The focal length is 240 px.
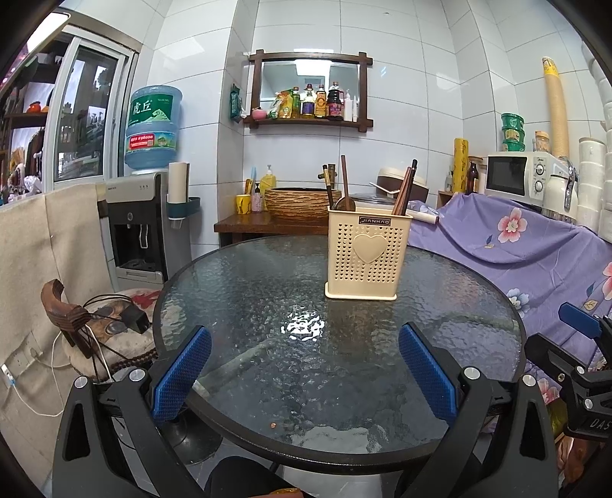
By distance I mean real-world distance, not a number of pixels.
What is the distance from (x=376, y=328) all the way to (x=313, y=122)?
1.247 m

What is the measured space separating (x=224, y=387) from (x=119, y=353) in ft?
1.102

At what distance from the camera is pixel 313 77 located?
116.4 centimetres

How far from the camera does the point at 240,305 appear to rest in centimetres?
38.2

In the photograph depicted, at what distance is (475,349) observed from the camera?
265 millimetres

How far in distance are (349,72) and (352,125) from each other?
0.408 metres

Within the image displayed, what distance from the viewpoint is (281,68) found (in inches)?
44.92

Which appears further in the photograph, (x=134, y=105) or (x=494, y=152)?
(x=494, y=152)

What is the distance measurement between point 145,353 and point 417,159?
5.366ft

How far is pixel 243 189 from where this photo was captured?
1.403 metres

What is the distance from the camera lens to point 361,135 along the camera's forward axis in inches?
50.26

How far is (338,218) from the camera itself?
0.366 meters

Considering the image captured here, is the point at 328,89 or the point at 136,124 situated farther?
the point at 328,89

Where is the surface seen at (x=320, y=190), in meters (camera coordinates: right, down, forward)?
(0.083, -0.374, 1.271)

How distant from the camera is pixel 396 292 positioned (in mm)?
444

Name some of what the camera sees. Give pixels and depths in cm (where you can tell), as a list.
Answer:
- round glass table (245, 291)
- purple flowered cloth (536, 253)
- water dispenser (142, 226)
- cushioned chair (111, 330): 39.0 cm
- wooden spoon (345, 192)
- wooden side table (245, 224): 101.6 cm

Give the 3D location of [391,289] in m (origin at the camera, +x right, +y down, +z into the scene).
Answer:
(0.154, 0.058, 0.404)

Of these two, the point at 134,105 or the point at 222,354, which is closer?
the point at 222,354
